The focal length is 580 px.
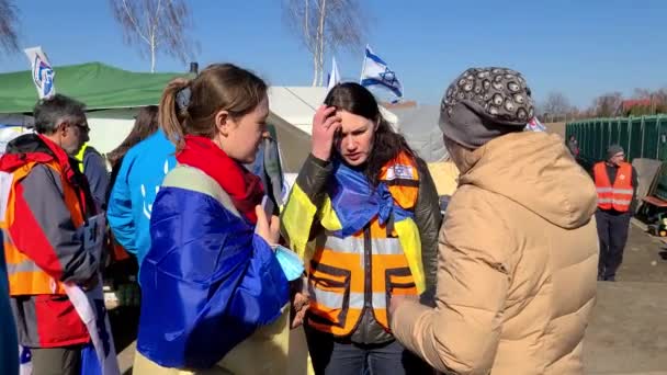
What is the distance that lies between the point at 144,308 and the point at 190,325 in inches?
8.8

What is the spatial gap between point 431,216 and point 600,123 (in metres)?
25.0

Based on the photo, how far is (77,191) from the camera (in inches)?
123

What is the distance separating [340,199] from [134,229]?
5.17 feet

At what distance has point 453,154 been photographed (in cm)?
178

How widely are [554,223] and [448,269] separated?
324 millimetres

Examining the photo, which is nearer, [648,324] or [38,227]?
[38,227]

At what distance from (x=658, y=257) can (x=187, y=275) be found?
10.9 metres

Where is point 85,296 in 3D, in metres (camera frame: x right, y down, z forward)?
(-1.28, 0.56, 3.01)

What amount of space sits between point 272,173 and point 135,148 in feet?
10.7

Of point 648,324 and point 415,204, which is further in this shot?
point 648,324

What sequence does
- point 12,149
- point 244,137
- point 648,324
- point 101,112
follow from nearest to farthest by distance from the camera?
point 244,137, point 12,149, point 648,324, point 101,112

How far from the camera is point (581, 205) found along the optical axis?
1.64m

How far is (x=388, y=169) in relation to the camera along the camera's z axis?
265cm

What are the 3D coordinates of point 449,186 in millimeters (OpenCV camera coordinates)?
(2299, -11, 11570)

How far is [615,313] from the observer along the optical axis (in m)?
5.93

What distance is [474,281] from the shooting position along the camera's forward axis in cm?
154

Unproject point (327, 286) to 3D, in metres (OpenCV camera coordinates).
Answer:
(-0.03, 0.44, 2.58)

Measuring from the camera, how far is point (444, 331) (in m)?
1.58

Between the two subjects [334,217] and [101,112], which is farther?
[101,112]

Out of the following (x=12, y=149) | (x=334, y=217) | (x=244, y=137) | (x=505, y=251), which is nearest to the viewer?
(x=505, y=251)

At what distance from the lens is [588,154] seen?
28.0 metres

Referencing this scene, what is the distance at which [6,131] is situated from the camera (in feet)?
24.0
